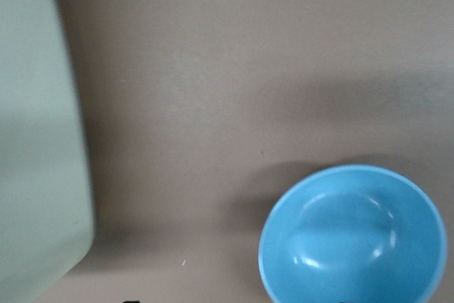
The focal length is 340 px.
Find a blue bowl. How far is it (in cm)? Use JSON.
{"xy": [355, 235], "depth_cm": 28.2}
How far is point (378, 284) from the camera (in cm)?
27.8
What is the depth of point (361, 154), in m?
0.275
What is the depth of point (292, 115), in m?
0.267
